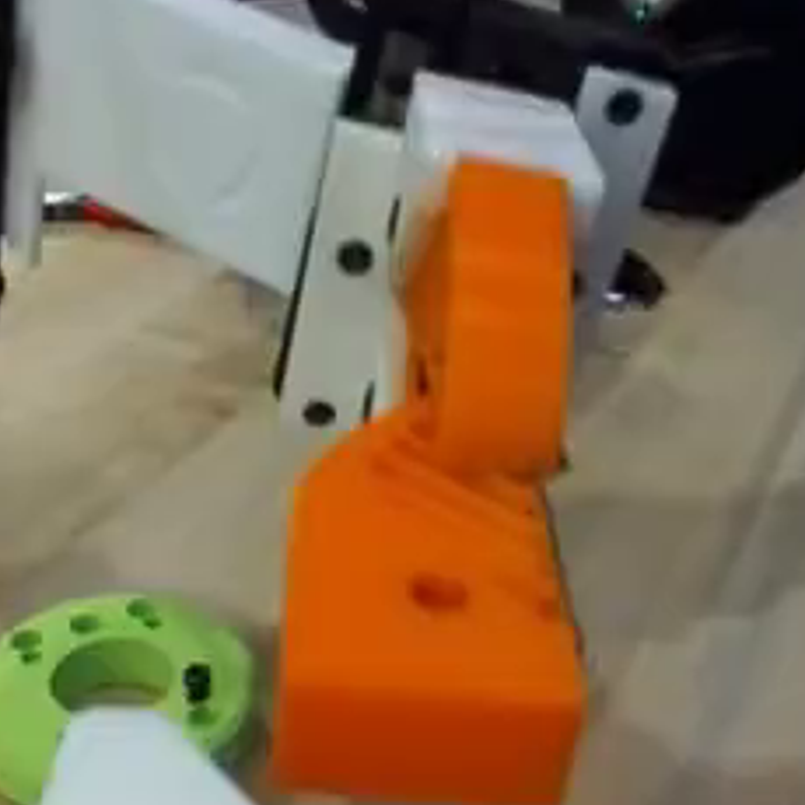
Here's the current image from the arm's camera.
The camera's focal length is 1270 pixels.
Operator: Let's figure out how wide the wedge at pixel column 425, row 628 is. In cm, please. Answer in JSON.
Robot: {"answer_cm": 3.8}
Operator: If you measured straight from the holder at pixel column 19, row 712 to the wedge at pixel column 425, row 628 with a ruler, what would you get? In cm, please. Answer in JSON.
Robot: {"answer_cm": 25.3}
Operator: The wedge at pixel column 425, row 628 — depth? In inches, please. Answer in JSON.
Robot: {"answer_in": 6.3}
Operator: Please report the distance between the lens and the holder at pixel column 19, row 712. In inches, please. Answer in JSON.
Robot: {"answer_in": 15.1}
